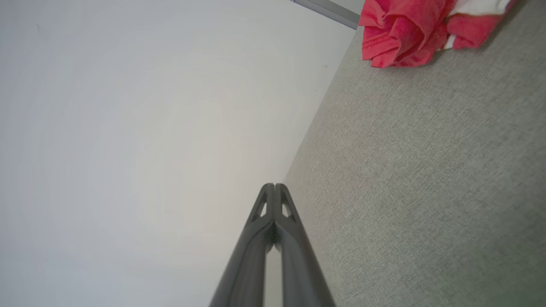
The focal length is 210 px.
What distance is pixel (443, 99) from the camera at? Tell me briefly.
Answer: Pixel (443, 99) has a depth from the camera of 0.149 m.
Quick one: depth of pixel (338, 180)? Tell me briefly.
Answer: Relative to the camera, pixel (338, 180) sits at a depth of 0.247 m.
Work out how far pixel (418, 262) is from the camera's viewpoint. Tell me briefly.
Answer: Along the camera's viewing axis, pixel (418, 262) is 0.140 m out.
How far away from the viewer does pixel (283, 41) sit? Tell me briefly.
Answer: Seen from the camera, pixel (283, 41) lies at a depth of 0.520 m.
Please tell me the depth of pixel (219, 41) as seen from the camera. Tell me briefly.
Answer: Looking through the camera, pixel (219, 41) is about 0.495 m away.
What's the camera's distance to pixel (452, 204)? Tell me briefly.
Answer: The range from the camera to pixel (452, 204) is 0.129 m.
